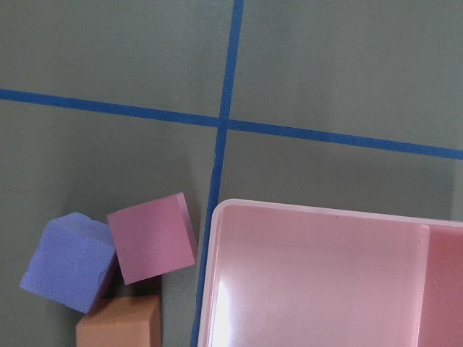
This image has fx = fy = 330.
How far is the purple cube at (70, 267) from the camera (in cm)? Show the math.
Actual size ≈ 7.5 cm
Edges: (56, 300), (92, 220)
Size in pixels = √((92 − 56)² + (300 − 220)²) = 88 px
Depth = focal length × actual size / size in pixels = 330 × 7.5 / 88 = 28.1 cm
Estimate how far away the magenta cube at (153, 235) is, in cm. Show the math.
Actual size ≈ 6.1 cm
Edges: (144, 203), (164, 273)
Size in pixels = √((164 − 144)² + (273 − 203)²) = 73 px
Depth = focal length × actual size / size in pixels = 330 × 6.1 / 73 = 27.6 cm
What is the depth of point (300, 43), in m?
0.344
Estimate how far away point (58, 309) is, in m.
0.330
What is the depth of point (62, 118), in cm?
33.0
